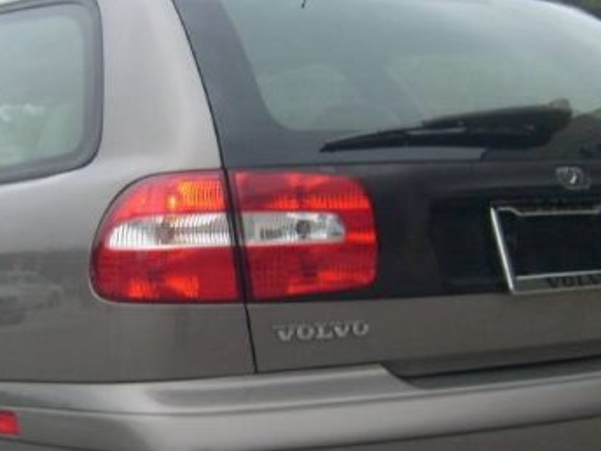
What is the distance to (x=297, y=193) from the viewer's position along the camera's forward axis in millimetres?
2519

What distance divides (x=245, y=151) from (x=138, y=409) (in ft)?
1.77

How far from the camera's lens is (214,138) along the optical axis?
2551 millimetres

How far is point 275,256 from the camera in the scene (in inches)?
97.9

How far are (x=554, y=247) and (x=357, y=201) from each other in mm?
485

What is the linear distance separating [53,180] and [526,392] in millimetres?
1065

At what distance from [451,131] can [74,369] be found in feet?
2.99

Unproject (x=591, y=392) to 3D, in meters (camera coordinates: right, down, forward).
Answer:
(0.59, 0.34, 2.70)

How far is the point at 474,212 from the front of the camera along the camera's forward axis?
8.76 feet

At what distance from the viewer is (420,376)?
2.58 metres

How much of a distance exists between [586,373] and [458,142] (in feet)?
1.80

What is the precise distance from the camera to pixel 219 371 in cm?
243

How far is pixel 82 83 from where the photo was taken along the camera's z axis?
2864 millimetres

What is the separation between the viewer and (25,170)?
9.38ft

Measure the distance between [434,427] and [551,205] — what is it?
22.6 inches

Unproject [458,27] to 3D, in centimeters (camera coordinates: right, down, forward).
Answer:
(38, -48, 319)

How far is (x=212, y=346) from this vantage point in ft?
8.00

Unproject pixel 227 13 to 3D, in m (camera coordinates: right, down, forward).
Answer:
(-0.16, -0.46, 2.86)
